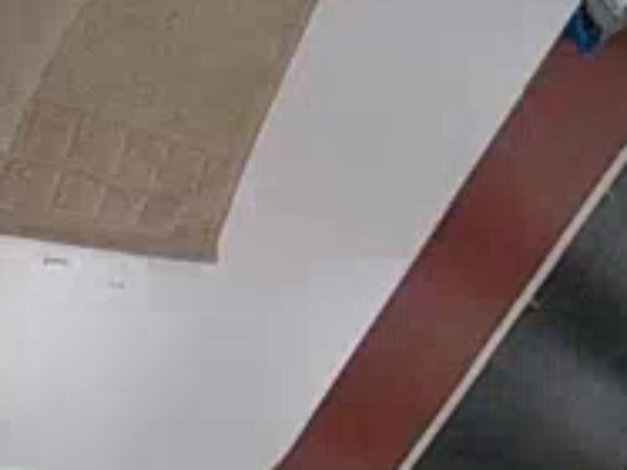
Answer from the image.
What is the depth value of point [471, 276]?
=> 2.637 metres from the camera.
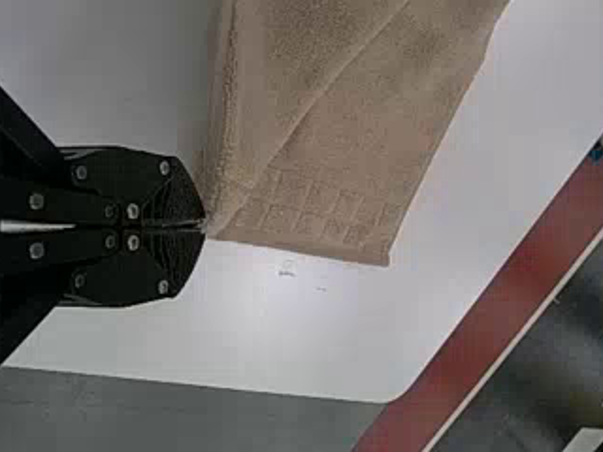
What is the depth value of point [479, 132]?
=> 0.405 metres from the camera.
